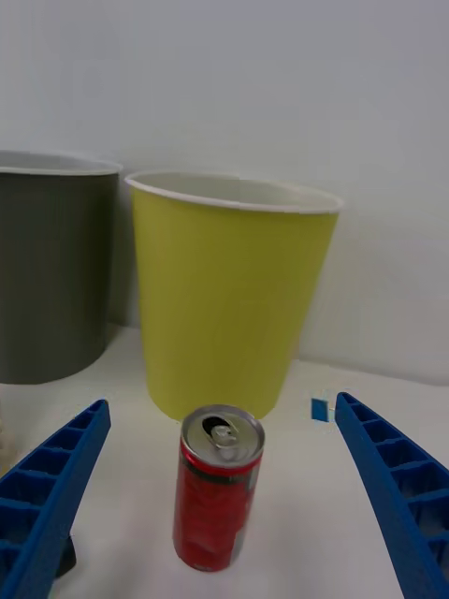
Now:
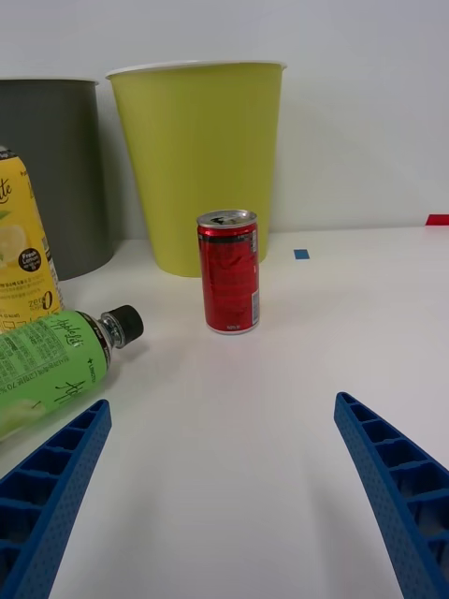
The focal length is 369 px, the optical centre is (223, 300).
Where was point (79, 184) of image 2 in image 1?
[72, 285]
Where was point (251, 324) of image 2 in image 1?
[227, 564]
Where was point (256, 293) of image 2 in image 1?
[243, 527]
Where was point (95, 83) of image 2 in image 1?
[117, 174]
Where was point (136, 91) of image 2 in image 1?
[152, 214]
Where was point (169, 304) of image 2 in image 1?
[139, 473]
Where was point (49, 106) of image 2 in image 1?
[49, 204]
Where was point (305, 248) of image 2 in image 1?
[326, 399]
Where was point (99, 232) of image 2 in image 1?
[89, 333]
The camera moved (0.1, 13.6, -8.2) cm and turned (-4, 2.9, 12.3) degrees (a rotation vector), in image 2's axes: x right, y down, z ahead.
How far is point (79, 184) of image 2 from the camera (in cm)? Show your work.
Match in image 1: (72, 285)
Lens distortion: small
Without the rotation = (72, 285) rotated by (4, -2.9, -12.3) degrees = (47, 294)
Parallax in y = 294 - 184 = 110 px
Pixels from centre = 294 - 300 = -6 px
Depth = (focal length · move down - pixels from centre · move ahead) / parallax = (369 · 13.6 - (-6) · (-8.2)) / 110 = (5018.4 - 49.2) / 110 = 4969.2 / 110 = 45.2 cm
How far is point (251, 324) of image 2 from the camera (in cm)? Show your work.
Match in image 1: (227, 564)
Lens distortion: small
Without the rotation = (227, 564) rotated by (4, -2.9, -12.3) degrees = (260, 522)
Parallax in y = 522 - 324 = 198 px
Pixels from centre = 522 - 300 = 222 px
Depth = (focal length · move down - pixels from centre · move ahead) / parallax = (369 · 13.6 - 222 · (-8.2)) / 198 = (5018.4 - (-1820.4)) / 198 = 6838.8 / 198 = 34.5 cm
